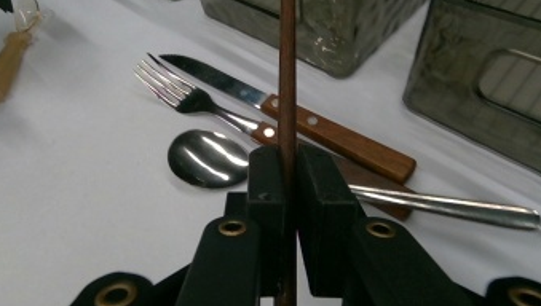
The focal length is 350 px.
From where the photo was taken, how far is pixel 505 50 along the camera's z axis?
0.149 m

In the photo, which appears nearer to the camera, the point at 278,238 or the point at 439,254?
the point at 278,238

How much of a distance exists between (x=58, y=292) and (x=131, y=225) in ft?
0.164

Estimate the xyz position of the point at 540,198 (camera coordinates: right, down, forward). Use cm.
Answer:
(13.1, 2.2, 17.6)

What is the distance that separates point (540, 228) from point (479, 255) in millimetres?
32

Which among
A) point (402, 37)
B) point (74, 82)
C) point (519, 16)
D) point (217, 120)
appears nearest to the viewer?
point (519, 16)

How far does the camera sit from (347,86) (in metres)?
0.231

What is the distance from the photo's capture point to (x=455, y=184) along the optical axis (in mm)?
186

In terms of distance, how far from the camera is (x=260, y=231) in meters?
0.070

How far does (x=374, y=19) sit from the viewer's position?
0.216 metres

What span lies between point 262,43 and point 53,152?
171 millimetres

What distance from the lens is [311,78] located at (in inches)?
9.39

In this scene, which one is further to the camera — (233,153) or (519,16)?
(233,153)

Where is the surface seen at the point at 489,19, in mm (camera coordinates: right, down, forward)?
(89, -54, 145)

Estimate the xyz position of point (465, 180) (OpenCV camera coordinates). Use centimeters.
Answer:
(10.1, 1.4, 18.6)

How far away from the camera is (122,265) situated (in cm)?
18.3

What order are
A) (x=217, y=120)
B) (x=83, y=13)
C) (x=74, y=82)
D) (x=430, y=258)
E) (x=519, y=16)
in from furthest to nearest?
(x=83, y=13), (x=74, y=82), (x=217, y=120), (x=519, y=16), (x=430, y=258)

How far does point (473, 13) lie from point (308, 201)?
122 mm

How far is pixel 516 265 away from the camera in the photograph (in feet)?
0.528

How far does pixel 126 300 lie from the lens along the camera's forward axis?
0.177 feet

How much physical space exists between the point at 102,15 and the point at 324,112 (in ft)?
0.803

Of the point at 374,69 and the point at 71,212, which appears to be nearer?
the point at 71,212

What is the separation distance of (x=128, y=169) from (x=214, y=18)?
0.151 m
